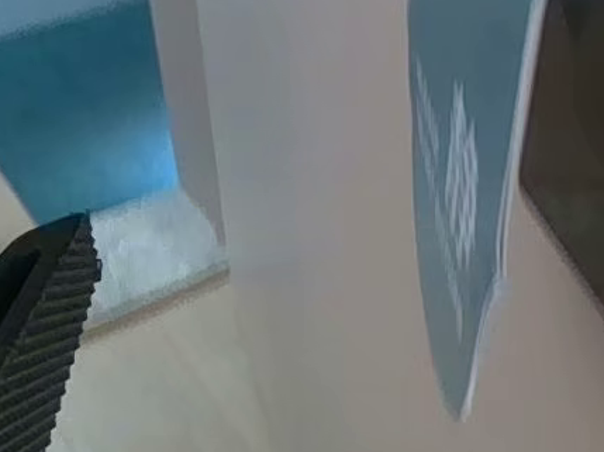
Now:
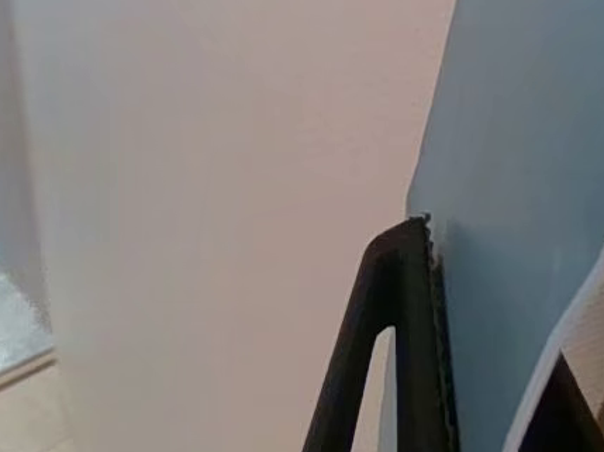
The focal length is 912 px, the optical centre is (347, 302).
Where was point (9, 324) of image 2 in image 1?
[191, 241]
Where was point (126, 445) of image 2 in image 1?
[279, 335]
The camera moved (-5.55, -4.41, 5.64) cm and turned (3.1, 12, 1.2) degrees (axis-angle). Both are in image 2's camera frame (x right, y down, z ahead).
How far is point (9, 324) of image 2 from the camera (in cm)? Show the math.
In image 1: (191, 241)
Lens distortion: small
Corrected for the turn = (191, 241) rotated by (-3.1, -12, -1.2) degrees = (-16, 294)
Shift in y = 294 - 324 = -30 px
Pixels from centre = 294 - 302 = -8 px
Depth = (focal length * move down - pixels from centre * move ahead) / shift = (912 * (-4.41) - (-8) * 5.64) / (-30) = (-4021.92 - (-45.12)) / (-30) = -3976.8 / (-30) = 132.6 cm
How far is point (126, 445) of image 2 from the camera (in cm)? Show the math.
In image 1: (279, 335)
Lens distortion: small
Corrected for the turn = (279, 335) rotated by (-3.1, -12, -1.2) degrees = (82, 391)
Shift in y = 391 - 445 = -54 px
Pixels from centre = 391 - 302 = 89 px
Depth = (focal length * move down - pixels from centre * move ahead) / shift = (912 * (-4.41) - 89 * 5.64) / (-54) = (-4021.92 - 501.96) / (-54) = -4523.88 / (-54) = 83.8 cm
